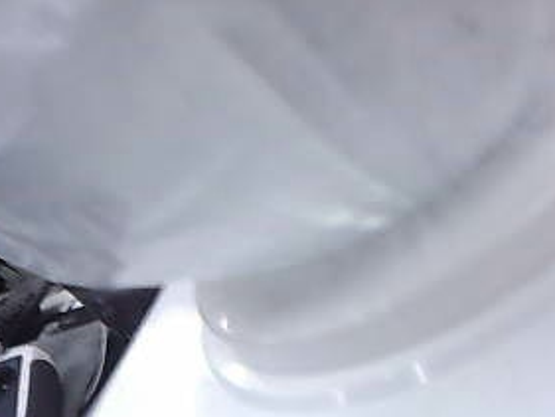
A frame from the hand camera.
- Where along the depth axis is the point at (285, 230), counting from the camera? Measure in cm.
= 23.4
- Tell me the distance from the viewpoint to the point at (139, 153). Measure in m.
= 0.199
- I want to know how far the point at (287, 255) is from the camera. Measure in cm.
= 25.3
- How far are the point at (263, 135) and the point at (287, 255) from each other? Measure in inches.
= 2.2
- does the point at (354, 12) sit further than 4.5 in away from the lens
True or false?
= True
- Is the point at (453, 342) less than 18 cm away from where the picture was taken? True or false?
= False
